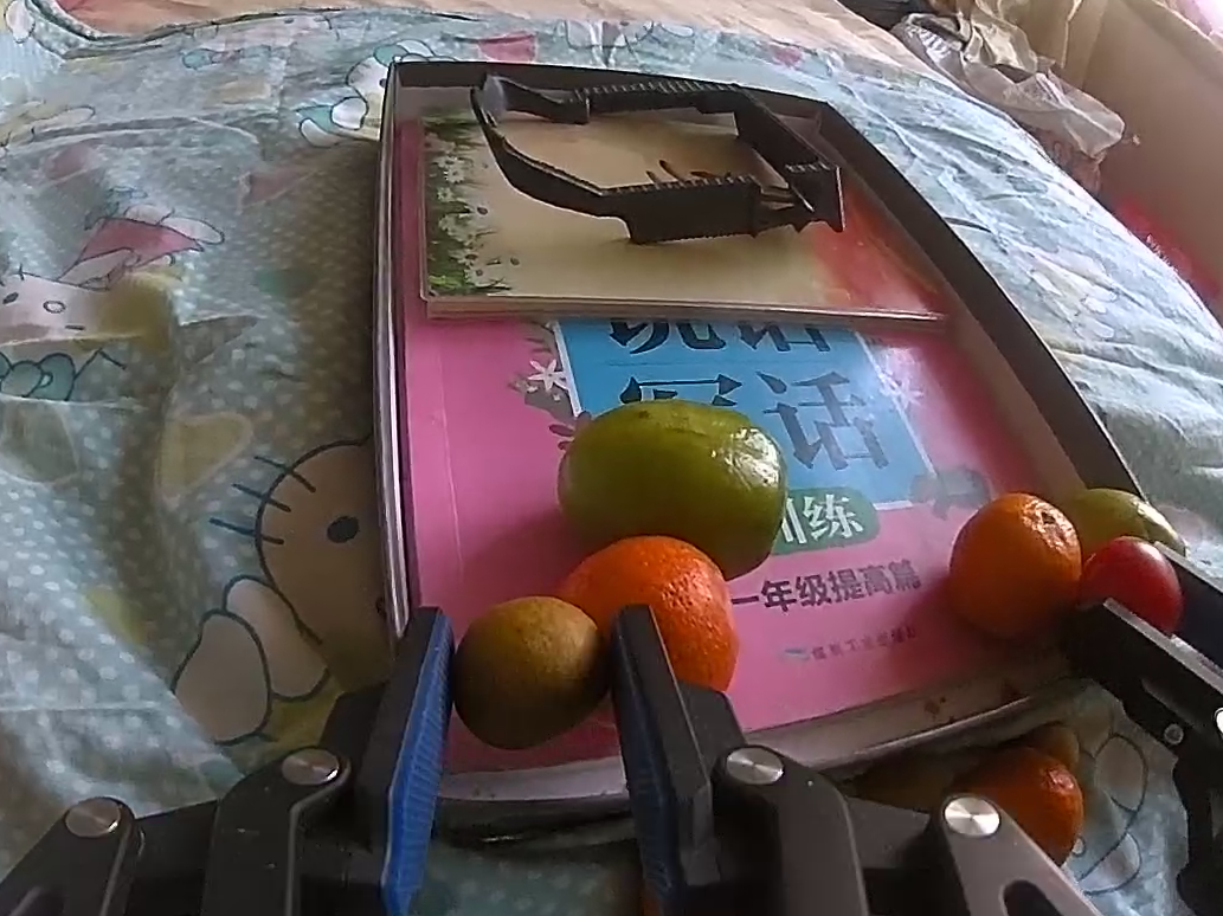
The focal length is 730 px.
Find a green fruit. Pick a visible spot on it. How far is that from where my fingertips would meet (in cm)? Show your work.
Where the fingertips would meet: pixel (535, 629), depth ≈ 13.1 cm
Green fruit: pixel (692, 473), depth ≈ 15.5 cm
Forward = object depth − fingertip depth = 15.5 − 13.1 = 2.4 cm
Right of the fingertips ≈ 3.4 cm
Down from the fingertips ≈ -2.7 cm
Distance = √(forward² + right² + down²) = √(2.4² + 3.4² + (-2.7)²) = 5.0 cm
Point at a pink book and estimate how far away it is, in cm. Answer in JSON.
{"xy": [895, 442], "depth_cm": 21.7}
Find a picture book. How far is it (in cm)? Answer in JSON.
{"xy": [500, 250], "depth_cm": 23.8}
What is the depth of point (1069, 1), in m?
1.129
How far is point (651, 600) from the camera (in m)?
0.132
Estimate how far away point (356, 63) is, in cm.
34.9
